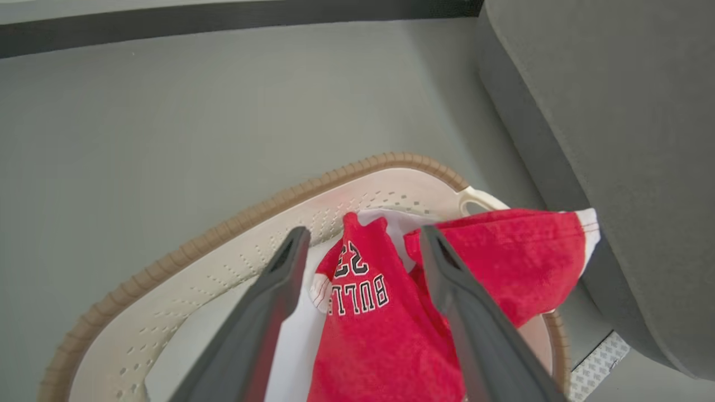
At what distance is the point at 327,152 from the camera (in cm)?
37.3

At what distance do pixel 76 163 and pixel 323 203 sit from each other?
0.958ft

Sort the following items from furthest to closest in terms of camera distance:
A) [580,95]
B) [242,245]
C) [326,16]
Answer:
[326,16] > [580,95] > [242,245]

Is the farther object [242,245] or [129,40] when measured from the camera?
[129,40]

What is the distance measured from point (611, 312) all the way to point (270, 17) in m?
0.622

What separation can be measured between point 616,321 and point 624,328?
0.011m

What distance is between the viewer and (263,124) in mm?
357

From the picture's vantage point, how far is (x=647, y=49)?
0.736 ft

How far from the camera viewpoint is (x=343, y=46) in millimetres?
431

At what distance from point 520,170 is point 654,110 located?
9.02 inches

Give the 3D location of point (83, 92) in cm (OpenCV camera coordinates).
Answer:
(-32.4, -14.4, 30.3)

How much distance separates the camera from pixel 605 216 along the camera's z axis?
0.971 ft

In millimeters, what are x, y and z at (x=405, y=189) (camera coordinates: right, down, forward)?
(44, -22, 247)

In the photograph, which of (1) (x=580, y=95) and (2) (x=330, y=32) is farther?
(2) (x=330, y=32)

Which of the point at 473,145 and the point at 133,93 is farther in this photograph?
the point at 473,145

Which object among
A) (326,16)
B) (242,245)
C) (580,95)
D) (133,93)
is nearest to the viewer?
(242,245)

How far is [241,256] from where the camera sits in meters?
0.206

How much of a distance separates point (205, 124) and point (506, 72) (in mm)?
394

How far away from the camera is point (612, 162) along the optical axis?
0.903ft

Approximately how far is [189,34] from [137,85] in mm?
105

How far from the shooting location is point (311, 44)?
16.30 inches

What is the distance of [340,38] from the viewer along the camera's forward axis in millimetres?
433

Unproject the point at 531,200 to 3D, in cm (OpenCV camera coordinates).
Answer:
(29.2, -2.2, 44.8)
